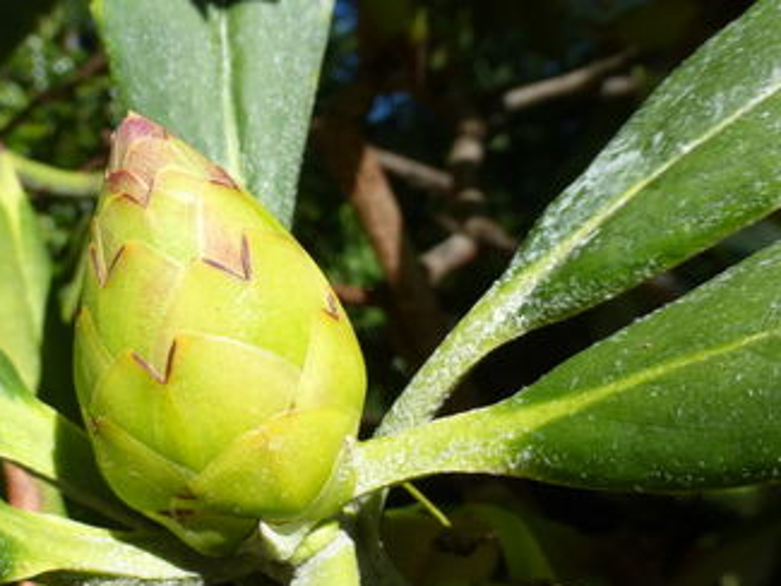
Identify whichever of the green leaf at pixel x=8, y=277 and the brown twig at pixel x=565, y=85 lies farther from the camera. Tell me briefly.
Farther: the brown twig
